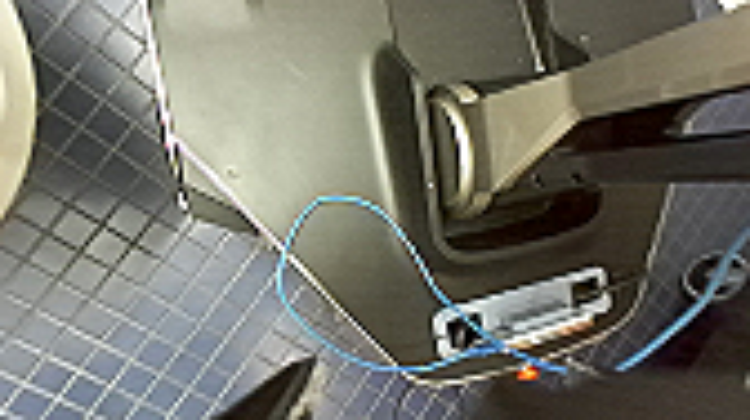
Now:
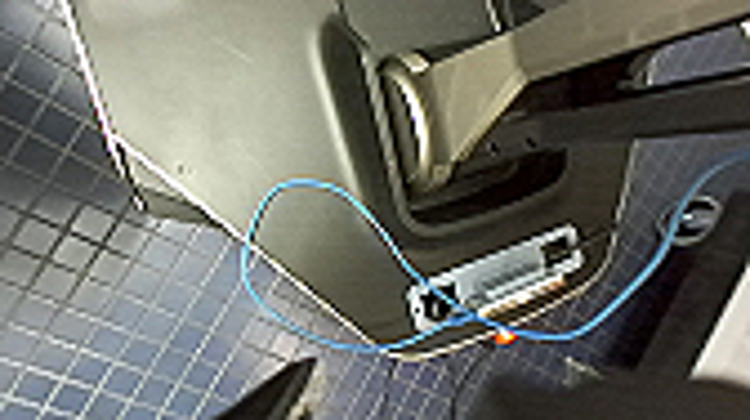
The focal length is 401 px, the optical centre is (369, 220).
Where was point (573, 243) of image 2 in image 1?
[602, 285]
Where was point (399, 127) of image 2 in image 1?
[442, 152]
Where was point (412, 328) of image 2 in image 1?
[435, 354]
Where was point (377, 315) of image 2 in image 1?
[401, 335]
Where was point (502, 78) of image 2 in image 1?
[554, 113]
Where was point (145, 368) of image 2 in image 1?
[158, 370]
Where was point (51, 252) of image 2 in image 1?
[86, 244]
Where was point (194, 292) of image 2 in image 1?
[214, 298]
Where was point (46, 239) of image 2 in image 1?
[82, 230]
